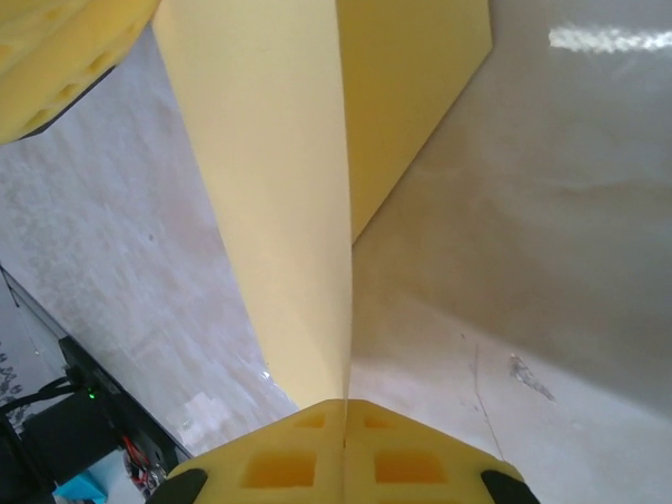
Less than 10 inches between the lens and point (368, 193)? Reply YES or NO. Answer: YES
Estimate depth: point (151, 356). A rough figure will do. Don't use digits. Answer: eleven inches
Estimate the camera's range to point (190, 387). A rough figure will do. Don't use digits. Answer: ten inches
Need to know if point (402, 95) is further from the camera than point (88, 308). Reply YES or NO. Answer: NO
Camera-to-point (569, 502) range? A rough figure will do. Don't use digits. Answer: four inches
Measure the straight-line distance from point (190, 387) to point (361, 231). A rough figure will do. Don't use digits. Answer: seven inches
From this vantage point, how far off is point (361, 231)? A rough figure will do. Don't use digits. Answer: five inches
I need the actual distance from point (151, 356) to point (569, 502), not the on-screen one. A rough figure will do. Don't use digits. Answer: ten inches
